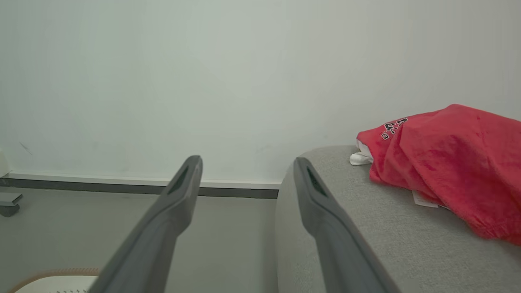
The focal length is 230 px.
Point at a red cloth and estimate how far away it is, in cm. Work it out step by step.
Position in the image: (457, 153)
Opposite edges: (452, 211), (484, 111)
Apparent size = √((484 - 452)² + (211 - 111)²) = 105 px
Physical size ≈ 11.4 cm
Distance from the camera = focal length · physical size / apparent size = 230 · 11.4 / 105 = 25.0 cm
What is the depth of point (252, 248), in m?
0.663
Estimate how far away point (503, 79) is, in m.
0.606
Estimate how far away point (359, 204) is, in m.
0.318
